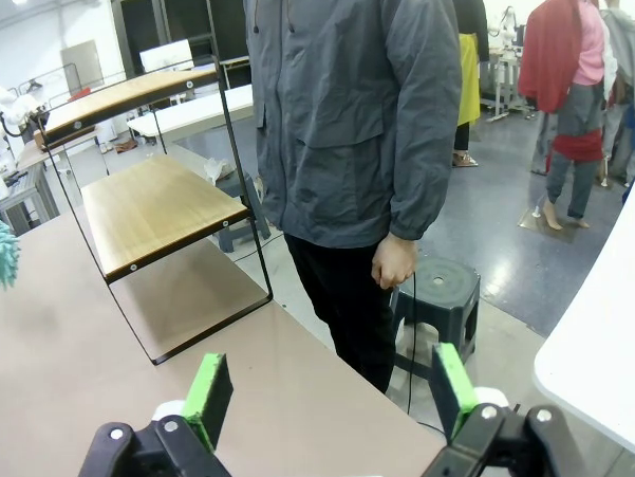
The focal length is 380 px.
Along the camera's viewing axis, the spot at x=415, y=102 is 0.55 m out.
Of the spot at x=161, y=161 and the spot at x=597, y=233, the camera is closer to the spot at x=161, y=161.
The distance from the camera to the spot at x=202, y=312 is 0.57 m.
